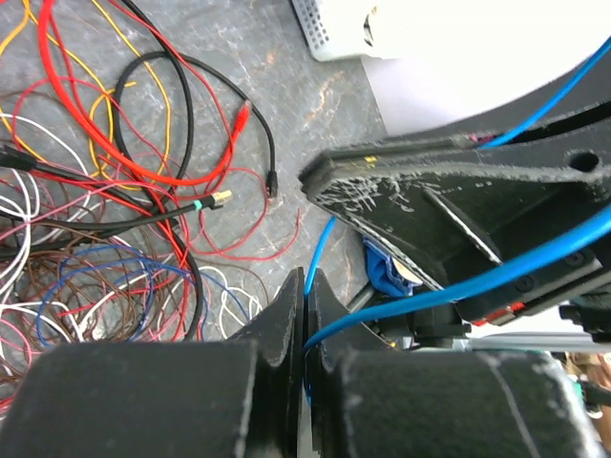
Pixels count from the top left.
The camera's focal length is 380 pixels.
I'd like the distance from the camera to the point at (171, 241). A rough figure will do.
13in.
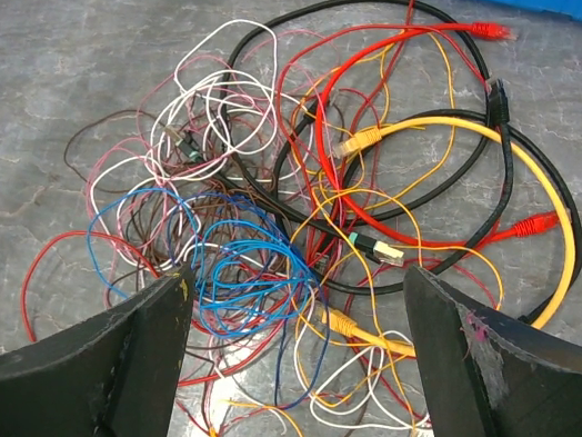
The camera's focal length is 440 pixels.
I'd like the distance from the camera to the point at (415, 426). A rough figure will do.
12in.
